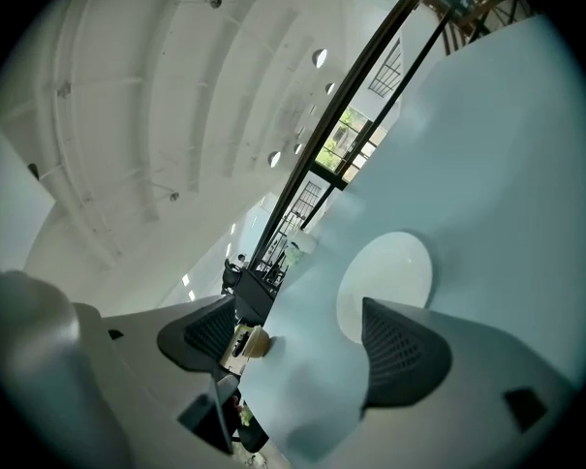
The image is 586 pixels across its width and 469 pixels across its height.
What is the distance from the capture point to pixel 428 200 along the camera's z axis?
0.156m

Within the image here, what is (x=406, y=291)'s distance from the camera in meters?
0.130

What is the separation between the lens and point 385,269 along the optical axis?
174 millimetres

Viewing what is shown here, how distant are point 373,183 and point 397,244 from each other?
0.234 m

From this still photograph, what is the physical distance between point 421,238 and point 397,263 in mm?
42

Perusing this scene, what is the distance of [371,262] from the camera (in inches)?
8.16

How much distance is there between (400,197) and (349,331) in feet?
0.756

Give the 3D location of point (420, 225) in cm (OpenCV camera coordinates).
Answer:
(16.5, -1.0, 15.3)

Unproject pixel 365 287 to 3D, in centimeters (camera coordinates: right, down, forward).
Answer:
(10.3, 7.6, 19.1)

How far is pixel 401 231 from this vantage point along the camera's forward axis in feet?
0.600

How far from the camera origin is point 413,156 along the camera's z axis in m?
0.228

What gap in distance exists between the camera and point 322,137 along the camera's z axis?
0.624 metres

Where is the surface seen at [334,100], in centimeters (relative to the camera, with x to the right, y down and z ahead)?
(18.7, -59.8, 49.7)

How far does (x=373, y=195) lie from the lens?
314mm

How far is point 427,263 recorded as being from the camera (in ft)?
0.399
